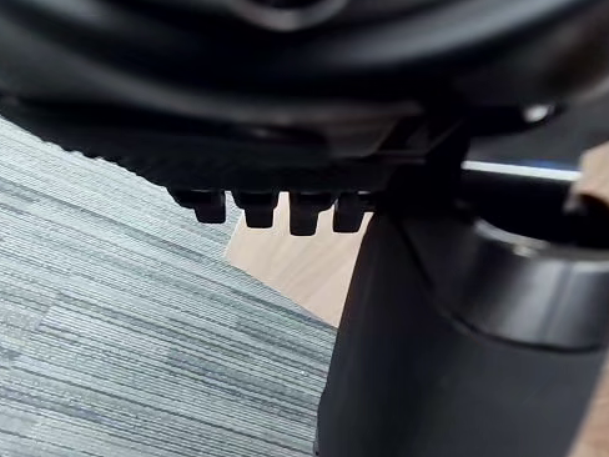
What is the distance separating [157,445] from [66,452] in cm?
9.4

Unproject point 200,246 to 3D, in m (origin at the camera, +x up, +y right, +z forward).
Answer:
(-0.029, -0.166, 0.578)

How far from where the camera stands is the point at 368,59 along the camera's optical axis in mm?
47

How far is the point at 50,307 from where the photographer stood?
44.3 centimetres

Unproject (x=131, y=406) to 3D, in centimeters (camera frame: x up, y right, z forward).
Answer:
(-21.3, -20.7, 42.1)

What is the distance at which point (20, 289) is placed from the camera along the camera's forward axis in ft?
1.44

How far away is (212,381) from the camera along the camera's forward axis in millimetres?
474

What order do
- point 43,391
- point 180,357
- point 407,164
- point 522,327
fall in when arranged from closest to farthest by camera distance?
1. point 522,327
2. point 407,164
3. point 43,391
4. point 180,357

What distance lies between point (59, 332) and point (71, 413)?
0.10 metres

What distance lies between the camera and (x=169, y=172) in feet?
0.23

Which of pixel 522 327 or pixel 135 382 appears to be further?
pixel 135 382

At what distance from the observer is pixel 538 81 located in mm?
49

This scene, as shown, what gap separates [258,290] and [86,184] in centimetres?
30.7

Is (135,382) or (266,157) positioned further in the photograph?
(135,382)

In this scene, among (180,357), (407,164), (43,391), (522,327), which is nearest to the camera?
(522,327)

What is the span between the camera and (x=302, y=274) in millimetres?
482

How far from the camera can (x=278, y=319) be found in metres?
0.56

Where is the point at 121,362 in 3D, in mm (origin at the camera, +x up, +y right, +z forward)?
(-168, -229, 443)

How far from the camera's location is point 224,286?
0.56 metres

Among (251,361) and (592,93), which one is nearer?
(592,93)

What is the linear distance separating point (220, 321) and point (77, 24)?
51.5cm

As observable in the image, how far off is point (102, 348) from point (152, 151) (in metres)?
0.47
